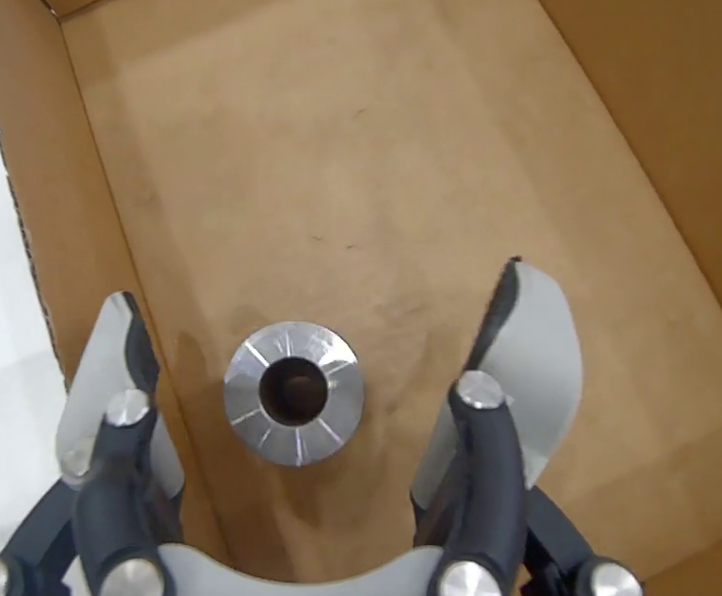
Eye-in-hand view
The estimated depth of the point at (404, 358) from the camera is 16.8 cm.
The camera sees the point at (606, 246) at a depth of 17.5 cm.
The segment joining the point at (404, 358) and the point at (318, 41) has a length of 13.9 cm.
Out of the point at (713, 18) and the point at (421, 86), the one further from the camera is the point at (421, 86).
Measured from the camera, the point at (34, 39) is 15.6 cm away.
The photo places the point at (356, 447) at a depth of 16.3 cm.
